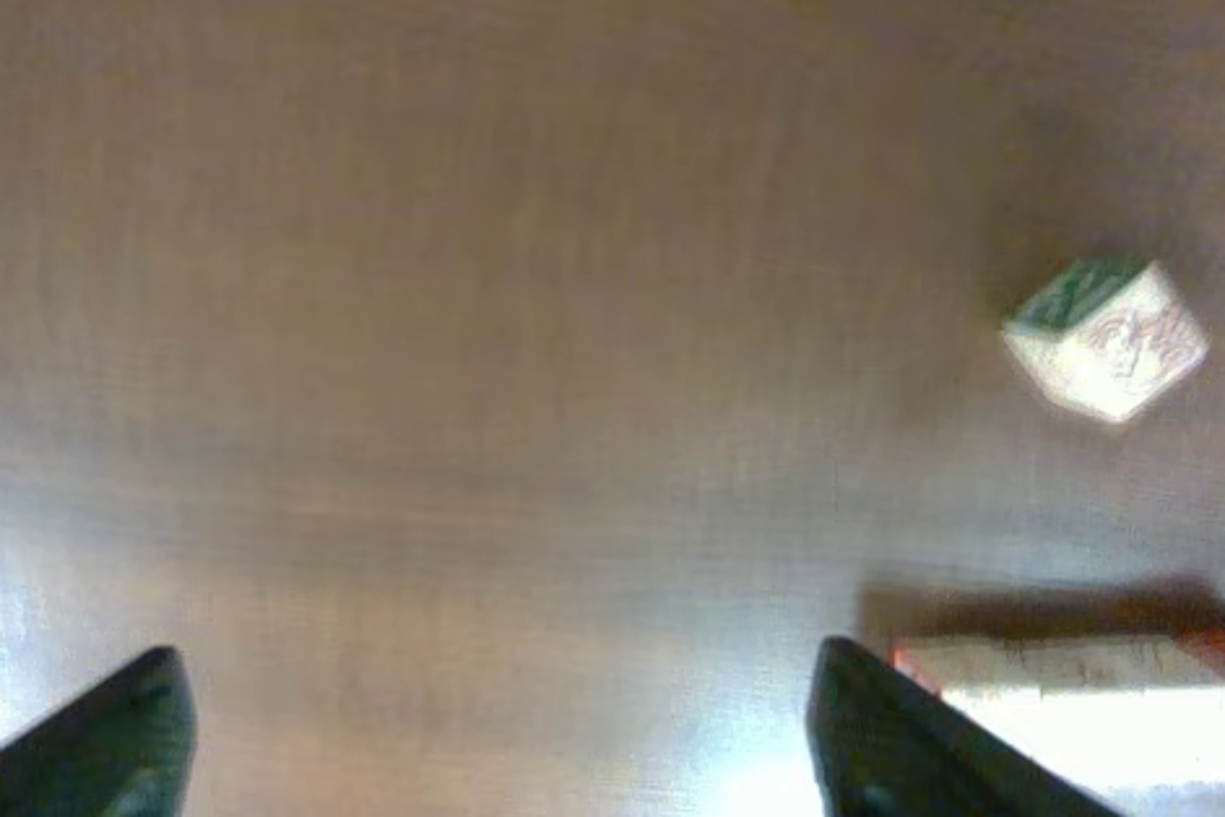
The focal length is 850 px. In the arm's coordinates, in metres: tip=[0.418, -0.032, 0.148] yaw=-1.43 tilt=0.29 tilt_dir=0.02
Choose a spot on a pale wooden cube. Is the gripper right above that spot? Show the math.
Pale wooden cube: at (1104, 336)
Going straight down, the gripper lands at: (483, 414)
Gap right in the picture ≈ 0.164 m
Gap up in the picture ≈ 0.028 m
Picture right, in the arm's axes = (cos(yaw), sin(yaw)) = (cos(-1.43), sin(-1.43)) = (0.140, -0.990)
Picture up, in the arm's axes = (-sin(yaw), cos(yaw)) = (0.990, 0.140)
Move = gap right × picture right + gap up × picture up = 0.164 × (0.140, -0.990) + 0.028 × (0.990, 0.140) = (0.051, -0.158) m
New position = tip + move = (0.418, -0.032) + (0.051, -0.158) = (0.469, -0.190) m
Length of the move = √(0.051² + (-0.158)²) = 0.166 m
Lined up (within 0.02 m)? 0.166 ≥ 0.02, so no
